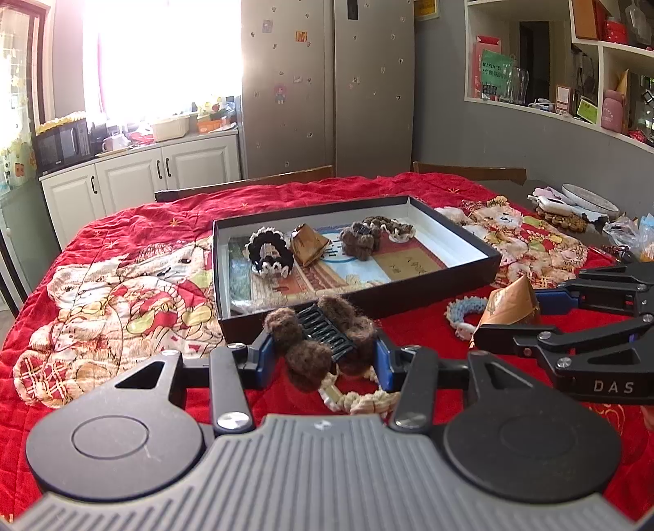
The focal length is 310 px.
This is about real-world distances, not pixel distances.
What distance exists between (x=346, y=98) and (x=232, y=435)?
1.53 metres

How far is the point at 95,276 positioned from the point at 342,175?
1326mm

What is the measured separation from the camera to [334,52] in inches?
47.39

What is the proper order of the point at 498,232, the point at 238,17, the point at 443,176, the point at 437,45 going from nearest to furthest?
the point at 498,232 < the point at 443,176 < the point at 238,17 < the point at 437,45

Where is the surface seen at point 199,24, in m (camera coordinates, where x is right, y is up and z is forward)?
(-0.855, 1.620, 1.500)

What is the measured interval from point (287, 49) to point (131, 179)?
1137 millimetres

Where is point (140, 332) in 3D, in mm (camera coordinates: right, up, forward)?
(-188, -75, 266)

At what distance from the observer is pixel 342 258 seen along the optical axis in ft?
1.25

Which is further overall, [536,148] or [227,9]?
[227,9]

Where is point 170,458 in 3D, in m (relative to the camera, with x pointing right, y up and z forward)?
(-0.030, -0.039, 0.044)

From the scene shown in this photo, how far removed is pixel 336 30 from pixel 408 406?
1.56m

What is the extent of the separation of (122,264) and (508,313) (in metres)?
0.46

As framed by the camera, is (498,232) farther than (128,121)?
No

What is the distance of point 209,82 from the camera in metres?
1.74

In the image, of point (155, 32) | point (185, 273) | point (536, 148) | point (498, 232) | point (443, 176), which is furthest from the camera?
point (155, 32)

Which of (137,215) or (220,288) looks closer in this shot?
(220,288)

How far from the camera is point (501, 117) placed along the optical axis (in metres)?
1.03

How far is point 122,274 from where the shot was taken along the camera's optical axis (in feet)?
1.17

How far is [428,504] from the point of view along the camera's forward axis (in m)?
0.04

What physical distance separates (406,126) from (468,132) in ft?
1.25

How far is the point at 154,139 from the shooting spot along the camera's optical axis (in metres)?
1.51

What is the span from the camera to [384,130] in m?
1.48

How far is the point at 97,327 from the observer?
0.26 meters
